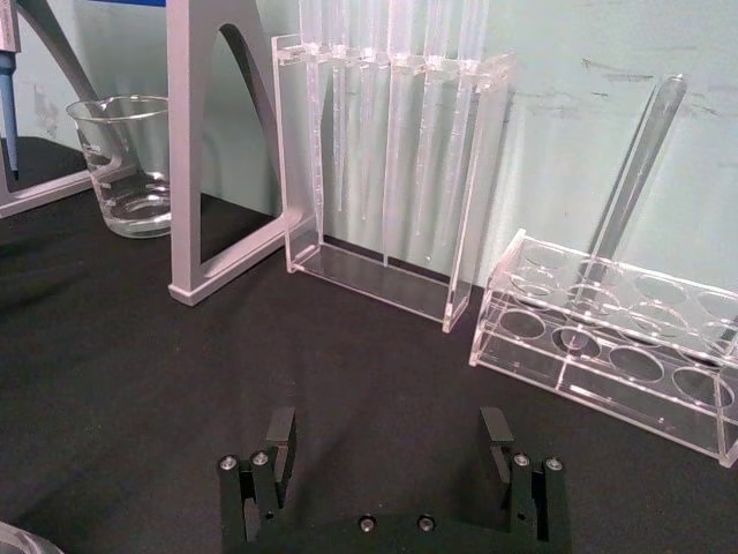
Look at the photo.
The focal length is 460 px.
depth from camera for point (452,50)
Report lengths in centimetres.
About 27.4 cm.
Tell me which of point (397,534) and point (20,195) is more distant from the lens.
Point (20,195) is deeper.
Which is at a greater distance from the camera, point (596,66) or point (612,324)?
That would be point (612,324).
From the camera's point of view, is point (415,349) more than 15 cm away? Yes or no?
Yes
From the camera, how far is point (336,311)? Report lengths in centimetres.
Estimated at 35.9 cm.
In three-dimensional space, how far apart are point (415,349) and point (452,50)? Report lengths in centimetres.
Roughly 19.7 cm.
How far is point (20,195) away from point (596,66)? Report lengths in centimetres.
Straight line: 55.7 cm.
